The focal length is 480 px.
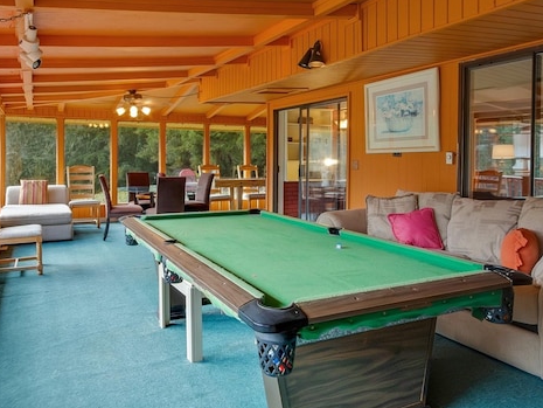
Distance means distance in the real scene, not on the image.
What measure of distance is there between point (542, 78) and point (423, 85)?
1192mm

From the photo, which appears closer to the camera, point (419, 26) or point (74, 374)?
point (74, 374)

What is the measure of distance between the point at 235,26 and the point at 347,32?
3.37ft

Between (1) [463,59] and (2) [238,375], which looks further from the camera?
(1) [463,59]

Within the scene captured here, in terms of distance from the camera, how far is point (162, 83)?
7153 mm

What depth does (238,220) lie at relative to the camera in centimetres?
395

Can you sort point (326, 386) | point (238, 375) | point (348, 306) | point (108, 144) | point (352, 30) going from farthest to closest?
point (108, 144) > point (352, 30) > point (238, 375) > point (326, 386) > point (348, 306)

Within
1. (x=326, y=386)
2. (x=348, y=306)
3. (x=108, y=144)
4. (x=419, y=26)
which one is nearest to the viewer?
(x=348, y=306)

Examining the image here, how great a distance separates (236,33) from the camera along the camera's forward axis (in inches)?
184

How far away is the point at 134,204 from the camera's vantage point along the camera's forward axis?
842 centimetres

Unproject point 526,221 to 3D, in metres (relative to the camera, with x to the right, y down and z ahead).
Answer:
(1.77, 0.12, 3.30)

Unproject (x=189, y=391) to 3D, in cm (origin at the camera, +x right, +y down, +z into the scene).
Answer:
(-43, 98, 254)

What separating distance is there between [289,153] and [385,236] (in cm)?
360

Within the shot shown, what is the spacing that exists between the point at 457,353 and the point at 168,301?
200cm

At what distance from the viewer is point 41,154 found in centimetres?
938

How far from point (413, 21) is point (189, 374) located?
2.84m

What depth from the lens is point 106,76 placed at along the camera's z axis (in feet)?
19.2

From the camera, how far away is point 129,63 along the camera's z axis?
5185mm

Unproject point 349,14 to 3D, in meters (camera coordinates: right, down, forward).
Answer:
(0.67, -1.63, 4.08)

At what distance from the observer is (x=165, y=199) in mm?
6739

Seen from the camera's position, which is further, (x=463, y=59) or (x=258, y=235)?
(x=463, y=59)

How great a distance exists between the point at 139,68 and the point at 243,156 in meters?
6.06

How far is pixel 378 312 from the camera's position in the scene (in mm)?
1624
